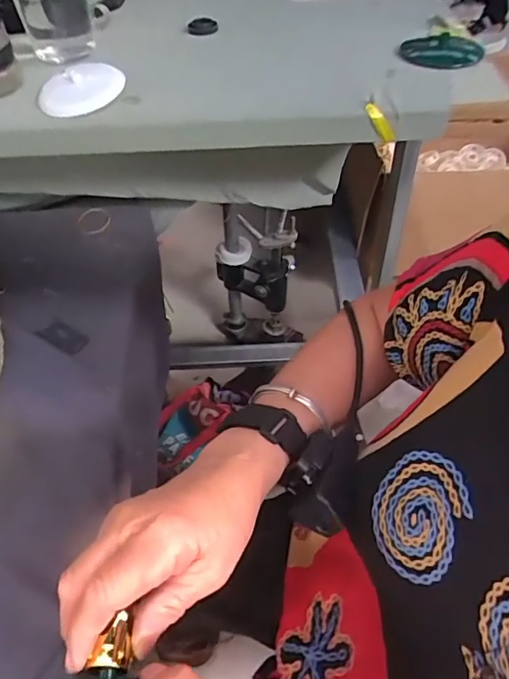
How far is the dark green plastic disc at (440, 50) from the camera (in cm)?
47.6
